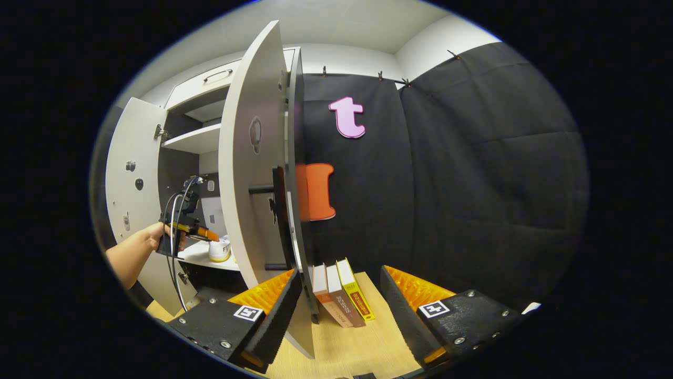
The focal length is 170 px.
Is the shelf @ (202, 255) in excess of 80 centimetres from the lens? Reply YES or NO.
NO
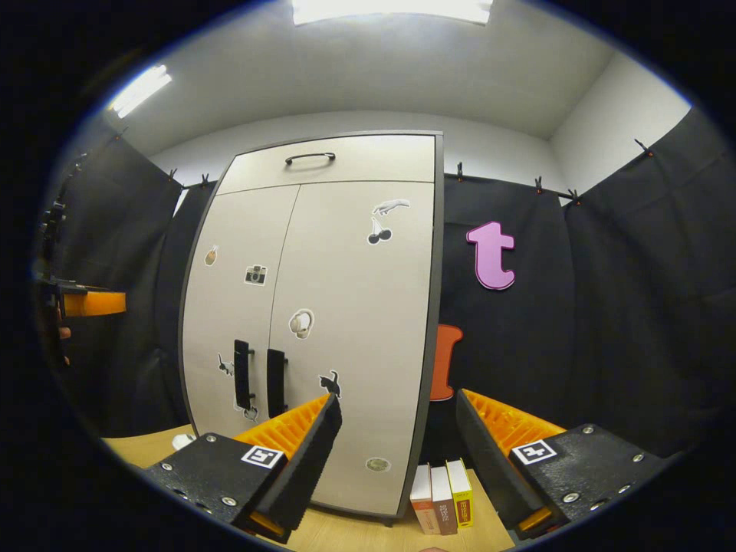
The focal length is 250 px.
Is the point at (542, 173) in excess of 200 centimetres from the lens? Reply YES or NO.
NO
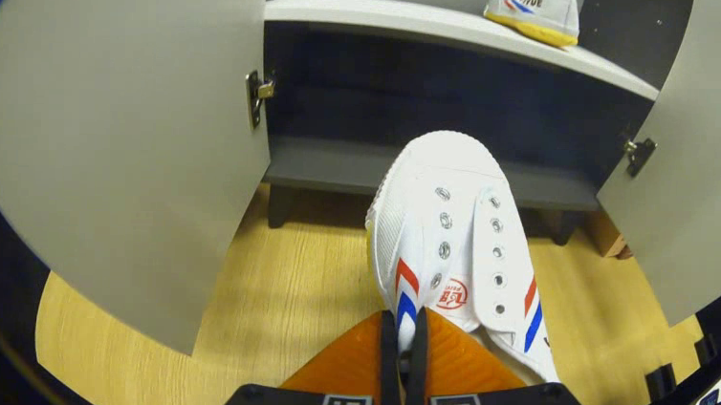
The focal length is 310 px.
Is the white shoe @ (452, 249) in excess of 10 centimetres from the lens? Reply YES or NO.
YES
